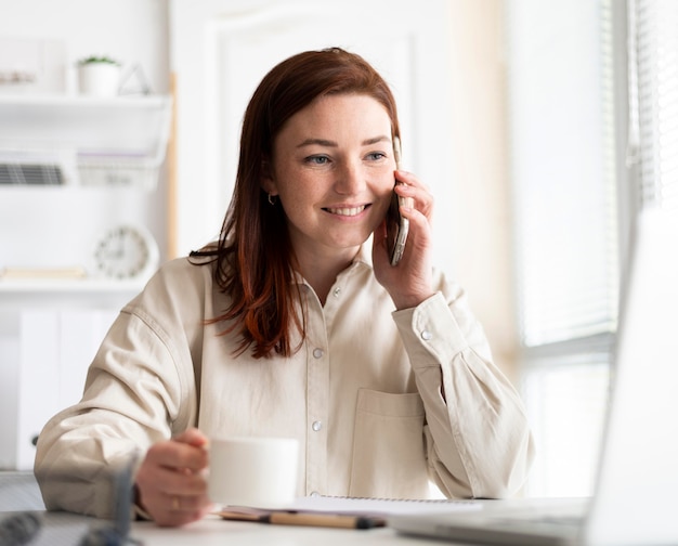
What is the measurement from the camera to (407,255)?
157 cm

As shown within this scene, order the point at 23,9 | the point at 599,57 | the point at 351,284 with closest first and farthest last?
the point at 351,284 → the point at 599,57 → the point at 23,9

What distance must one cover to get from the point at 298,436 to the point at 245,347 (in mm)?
169

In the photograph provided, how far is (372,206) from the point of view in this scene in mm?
1594

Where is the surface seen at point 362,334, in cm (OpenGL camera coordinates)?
(4, -11, -163)

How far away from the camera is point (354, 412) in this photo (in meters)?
1.57

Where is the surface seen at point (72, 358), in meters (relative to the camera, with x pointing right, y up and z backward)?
(-0.80, -0.25, -2.81)

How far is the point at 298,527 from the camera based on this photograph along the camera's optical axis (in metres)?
0.93

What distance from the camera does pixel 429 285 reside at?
155cm

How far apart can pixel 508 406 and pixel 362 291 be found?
1.18ft

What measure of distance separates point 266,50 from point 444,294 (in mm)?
1746

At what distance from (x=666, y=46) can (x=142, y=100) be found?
5.10 feet

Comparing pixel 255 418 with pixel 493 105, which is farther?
pixel 493 105

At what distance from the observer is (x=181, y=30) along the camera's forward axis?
3.12 meters

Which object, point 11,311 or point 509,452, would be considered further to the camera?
point 11,311

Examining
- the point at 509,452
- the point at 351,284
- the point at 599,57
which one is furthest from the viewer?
the point at 599,57

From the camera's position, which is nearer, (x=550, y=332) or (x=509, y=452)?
(x=509, y=452)

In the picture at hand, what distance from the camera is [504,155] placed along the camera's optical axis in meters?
3.32

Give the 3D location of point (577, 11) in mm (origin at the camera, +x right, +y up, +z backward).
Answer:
(709, 777, -2801)

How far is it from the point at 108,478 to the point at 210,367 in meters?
0.59

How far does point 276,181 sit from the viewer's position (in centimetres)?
167

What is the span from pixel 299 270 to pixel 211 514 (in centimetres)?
70

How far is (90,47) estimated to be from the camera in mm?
3188
